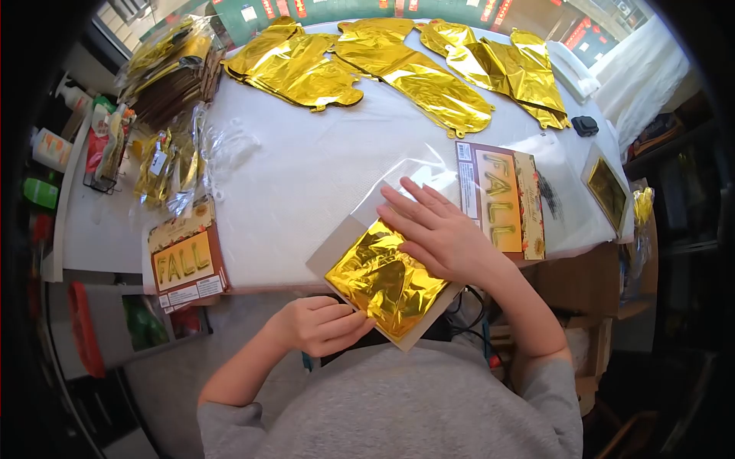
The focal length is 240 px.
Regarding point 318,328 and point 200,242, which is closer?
point 318,328

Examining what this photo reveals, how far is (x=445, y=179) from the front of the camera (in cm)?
33.9

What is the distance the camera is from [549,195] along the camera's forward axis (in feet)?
1.119

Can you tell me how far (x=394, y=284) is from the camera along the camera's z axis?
1.047 ft

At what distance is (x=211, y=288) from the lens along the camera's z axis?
1.030 feet

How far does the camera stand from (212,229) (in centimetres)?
32.2

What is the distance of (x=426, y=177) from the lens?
0.333 metres

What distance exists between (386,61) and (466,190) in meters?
0.300

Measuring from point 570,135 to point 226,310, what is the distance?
1438mm

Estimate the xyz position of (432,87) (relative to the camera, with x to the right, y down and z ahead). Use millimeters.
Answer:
(105, -286, 352)

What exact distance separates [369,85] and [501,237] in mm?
346

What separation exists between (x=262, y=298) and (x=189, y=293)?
779 mm

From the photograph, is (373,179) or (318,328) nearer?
(318,328)

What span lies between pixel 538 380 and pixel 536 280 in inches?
27.09

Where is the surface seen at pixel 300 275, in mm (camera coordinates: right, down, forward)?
(-108, 46, 326)

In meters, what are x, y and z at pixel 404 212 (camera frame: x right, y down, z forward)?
(0.036, -0.039, 0.290)

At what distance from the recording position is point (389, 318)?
1.029ft

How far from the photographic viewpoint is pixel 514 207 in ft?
1.100

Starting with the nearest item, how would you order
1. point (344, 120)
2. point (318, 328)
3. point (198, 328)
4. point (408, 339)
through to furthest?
point (318, 328) → point (408, 339) → point (344, 120) → point (198, 328)

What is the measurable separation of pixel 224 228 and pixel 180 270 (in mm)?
127

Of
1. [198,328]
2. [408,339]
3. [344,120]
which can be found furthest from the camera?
[198,328]

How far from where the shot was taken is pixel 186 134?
286mm
